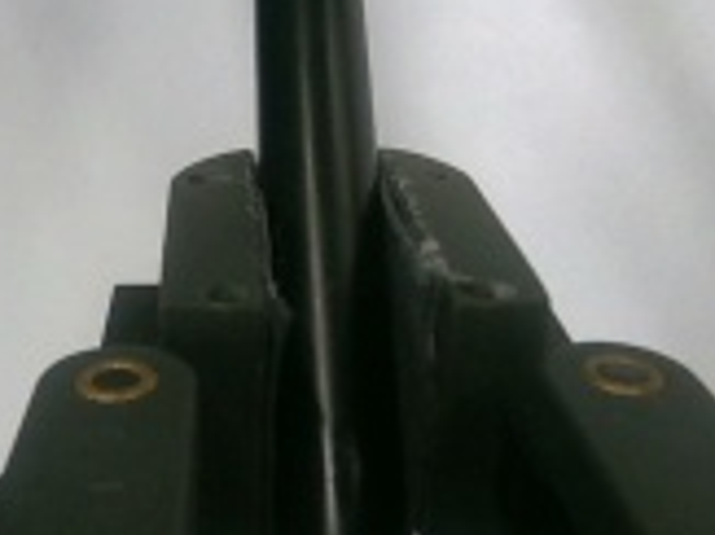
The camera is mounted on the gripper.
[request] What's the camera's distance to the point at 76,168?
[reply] Somewhere near 19.5 centimetres.
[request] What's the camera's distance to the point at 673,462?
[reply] Somewhere near 6.5 centimetres.
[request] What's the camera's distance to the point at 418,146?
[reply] Somewhere near 17.1 centimetres.
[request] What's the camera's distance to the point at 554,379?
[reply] Somewhere near 7.3 centimetres.
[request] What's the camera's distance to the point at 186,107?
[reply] Somewhere near 19.1 centimetres.
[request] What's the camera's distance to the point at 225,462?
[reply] Somewhere near 7.6 centimetres.
